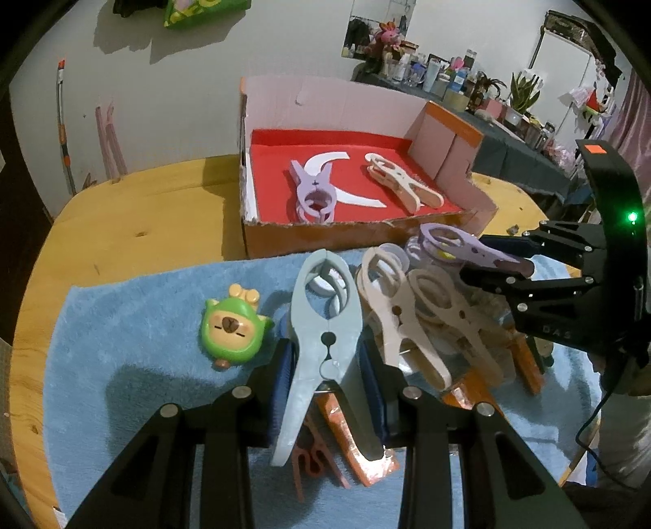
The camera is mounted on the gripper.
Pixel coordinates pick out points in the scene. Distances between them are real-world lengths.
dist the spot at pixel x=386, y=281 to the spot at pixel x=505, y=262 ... 10 centimetres.
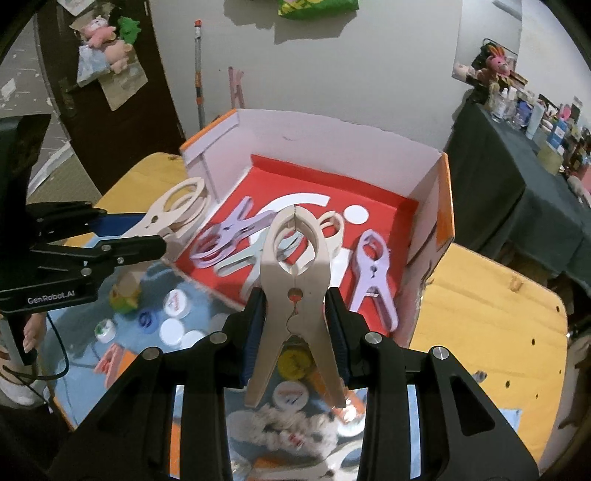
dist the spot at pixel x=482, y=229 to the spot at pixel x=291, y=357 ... 59 centimetres.
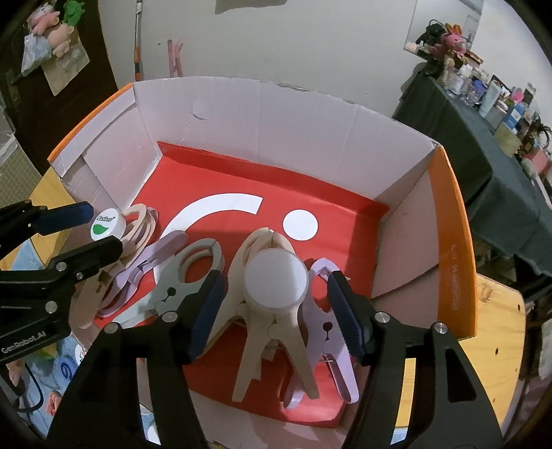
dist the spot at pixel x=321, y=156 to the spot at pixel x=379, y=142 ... 5 centimetres.
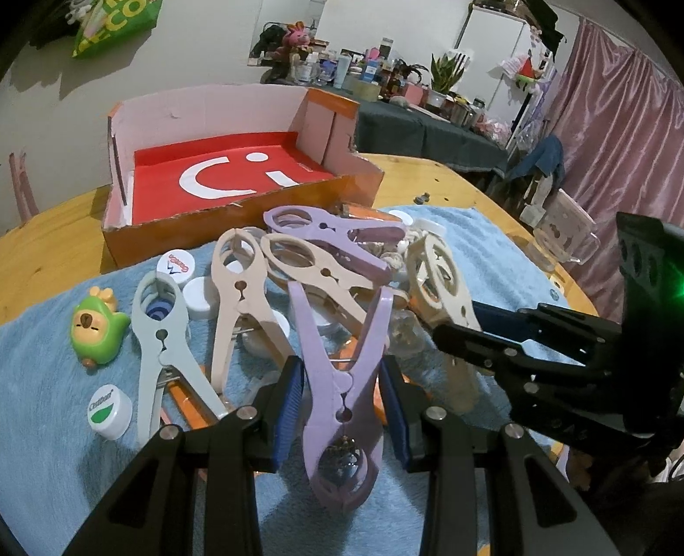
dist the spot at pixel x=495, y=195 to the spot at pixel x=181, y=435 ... 191 centimetres.
